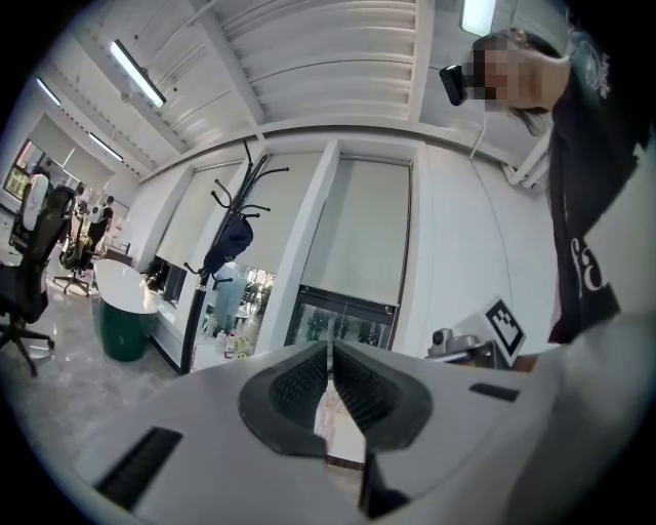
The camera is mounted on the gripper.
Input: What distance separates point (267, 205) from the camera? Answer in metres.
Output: Approx. 1.389 metres.
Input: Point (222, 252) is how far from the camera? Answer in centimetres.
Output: Approx. 55.0 centimetres.
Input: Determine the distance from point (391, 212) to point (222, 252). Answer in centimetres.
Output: Approx. 122.5 centimetres.
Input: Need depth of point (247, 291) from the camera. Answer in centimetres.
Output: Approx. 140.0 centimetres.
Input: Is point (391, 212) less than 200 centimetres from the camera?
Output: Yes.
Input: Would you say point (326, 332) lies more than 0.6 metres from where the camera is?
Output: Yes.
